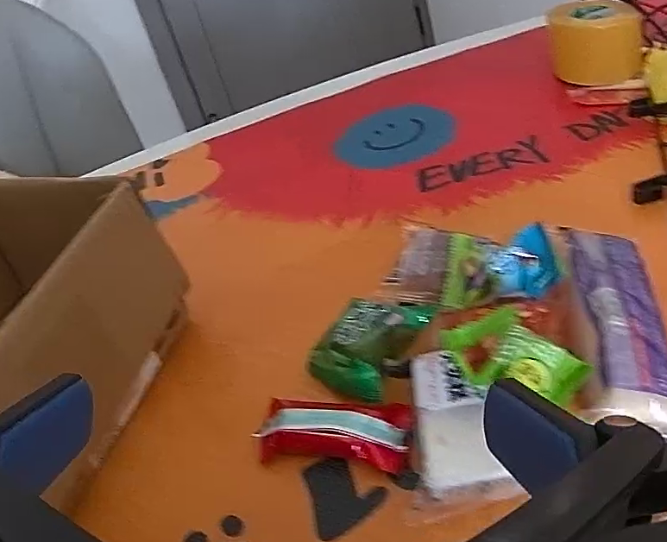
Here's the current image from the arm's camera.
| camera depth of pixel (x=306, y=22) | 194.8 centimeters |
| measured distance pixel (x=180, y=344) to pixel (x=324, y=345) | 10.3 centimeters |
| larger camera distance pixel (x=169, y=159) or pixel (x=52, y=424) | pixel (x=169, y=159) |
